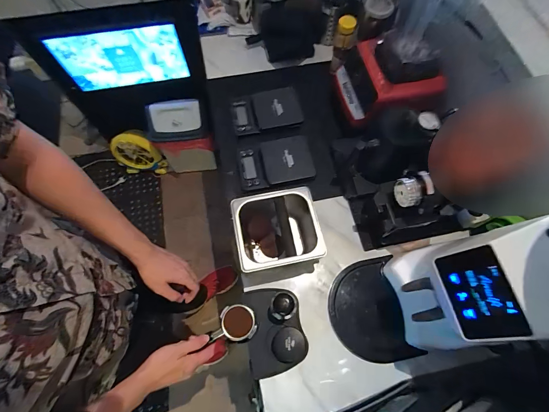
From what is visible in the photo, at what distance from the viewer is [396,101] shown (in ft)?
2.113

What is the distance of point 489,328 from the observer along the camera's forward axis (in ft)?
1.221

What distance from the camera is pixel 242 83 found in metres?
0.873

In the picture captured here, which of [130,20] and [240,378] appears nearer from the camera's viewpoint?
[130,20]

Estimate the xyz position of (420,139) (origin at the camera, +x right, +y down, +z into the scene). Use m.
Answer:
(0.297, -0.135, 0.594)

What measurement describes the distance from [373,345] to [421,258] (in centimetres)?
21.5

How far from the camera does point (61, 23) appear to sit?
0.957 meters

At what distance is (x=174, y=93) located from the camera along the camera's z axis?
52.09 inches

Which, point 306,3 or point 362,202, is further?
point 306,3

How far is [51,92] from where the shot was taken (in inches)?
47.71

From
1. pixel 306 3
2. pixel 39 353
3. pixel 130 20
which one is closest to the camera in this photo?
pixel 39 353

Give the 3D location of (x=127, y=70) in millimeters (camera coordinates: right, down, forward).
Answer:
(-594, -546, 1176)

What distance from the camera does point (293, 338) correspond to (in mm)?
590

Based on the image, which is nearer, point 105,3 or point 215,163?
point 105,3

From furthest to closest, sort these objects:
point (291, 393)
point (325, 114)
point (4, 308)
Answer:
point (325, 114) → point (291, 393) → point (4, 308)

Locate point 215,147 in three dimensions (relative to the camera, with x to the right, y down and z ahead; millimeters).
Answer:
(-272, -267, 1336)

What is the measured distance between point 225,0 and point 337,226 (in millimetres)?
780

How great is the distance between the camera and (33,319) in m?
0.314

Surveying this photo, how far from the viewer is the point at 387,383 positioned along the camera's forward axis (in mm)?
594

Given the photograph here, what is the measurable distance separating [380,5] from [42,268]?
839mm

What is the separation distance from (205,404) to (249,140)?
43.48 inches

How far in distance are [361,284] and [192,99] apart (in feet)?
3.558

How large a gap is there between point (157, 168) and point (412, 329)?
1.402m
